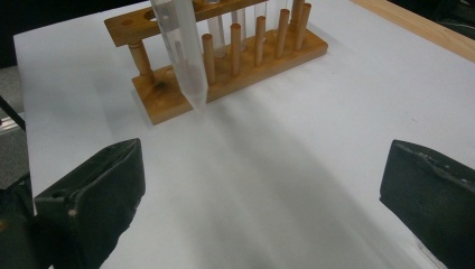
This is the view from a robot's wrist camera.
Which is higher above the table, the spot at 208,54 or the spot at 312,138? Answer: the spot at 208,54
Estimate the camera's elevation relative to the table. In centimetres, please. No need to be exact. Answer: 20cm
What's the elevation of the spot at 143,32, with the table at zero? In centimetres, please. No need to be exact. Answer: 8cm
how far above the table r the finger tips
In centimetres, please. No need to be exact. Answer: 10cm
